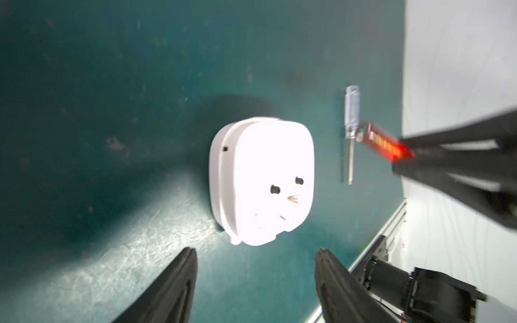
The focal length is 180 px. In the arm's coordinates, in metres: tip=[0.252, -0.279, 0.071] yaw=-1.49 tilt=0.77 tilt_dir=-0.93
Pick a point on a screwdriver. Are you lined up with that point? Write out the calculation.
Screwdriver: at (352, 93)
Where the gripper would land if it went straight down: (205, 218)
Offset right in the image ≈ 0.251 m
Offset up in the image ≈ 0.127 m
Image right, in the arm's axes = (cos(yaw), sin(yaw)) = (cos(-1.49), sin(-1.49)) = (0.081, -0.997)
Image up, in the arm's axes = (-sin(yaw), cos(yaw)) = (0.997, 0.081)
Move = offset right · image right + offset up · image up = 0.251 · (0.081, -0.997) + 0.127 · (0.997, 0.081) = (0.147, -0.240) m
Goal = tip + move = (0.252, -0.279) + (0.147, -0.240) = (0.399, -0.519) m
Distance to move = √(0.147² + (-0.240)²) = 0.281 m
Lined up (within 0.02 m)? 0.281 ≥ 0.02, so no
